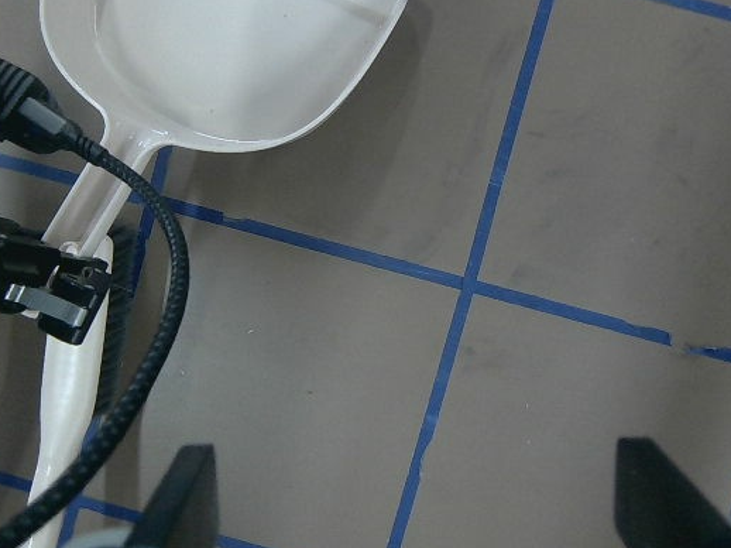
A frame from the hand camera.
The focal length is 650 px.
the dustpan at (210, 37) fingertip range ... 16 in
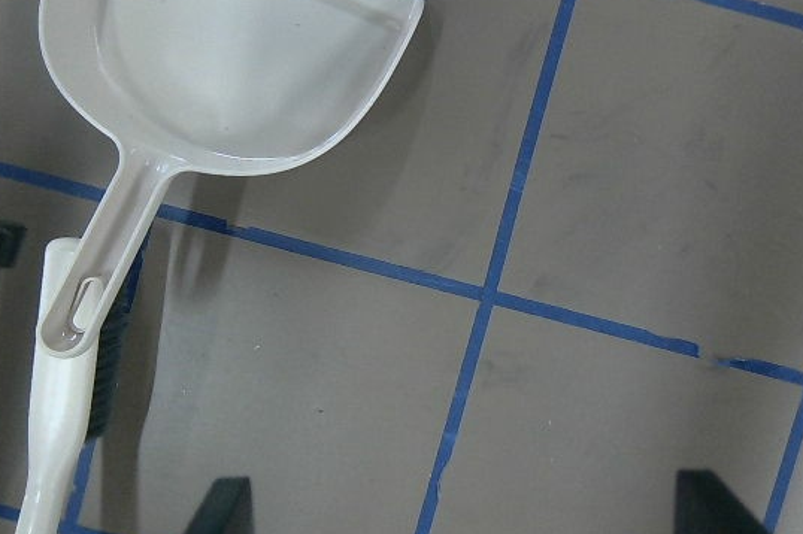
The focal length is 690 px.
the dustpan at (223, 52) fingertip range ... 15 in
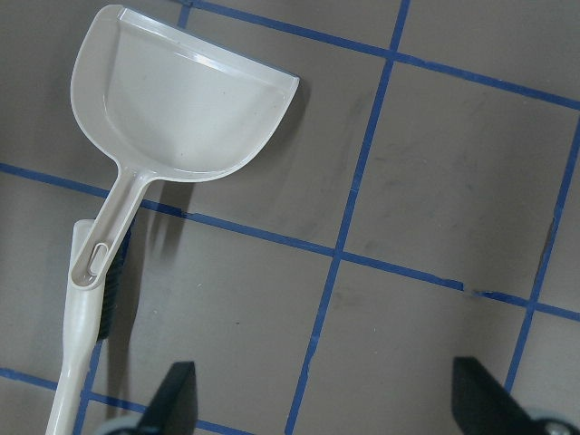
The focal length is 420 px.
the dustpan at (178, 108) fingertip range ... 16 in
